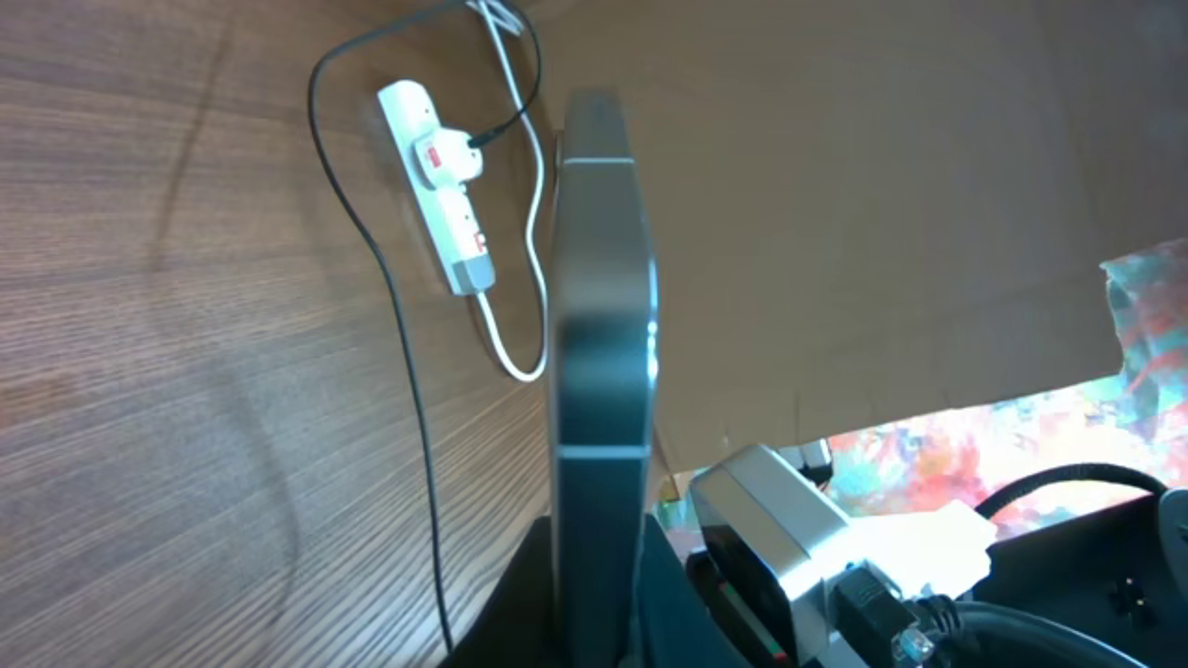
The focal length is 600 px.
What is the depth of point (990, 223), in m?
0.812
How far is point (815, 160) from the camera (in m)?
0.852
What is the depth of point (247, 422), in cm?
34.8
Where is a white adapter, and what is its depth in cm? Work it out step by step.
Location: (442, 164)
Edge pixels: (412, 82), (490, 287)
Size in pixels = √((490 - 412)² + (287 - 82)²) = 219 px
Actual size ≈ 20.3 cm
Depth = focal length · actual size / size in pixels = 600 · 20.3 / 219 = 55.6 cm
